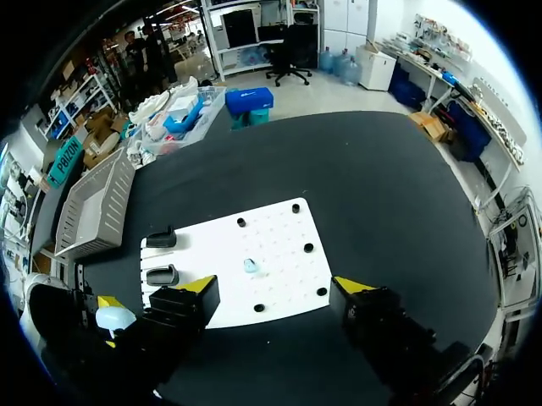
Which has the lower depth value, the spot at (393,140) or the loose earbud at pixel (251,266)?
The loose earbud at pixel (251,266)
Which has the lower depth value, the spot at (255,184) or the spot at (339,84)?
The spot at (255,184)
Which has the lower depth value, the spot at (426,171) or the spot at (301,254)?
The spot at (301,254)
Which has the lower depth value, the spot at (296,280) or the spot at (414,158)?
The spot at (296,280)
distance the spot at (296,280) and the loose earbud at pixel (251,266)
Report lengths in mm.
64mm
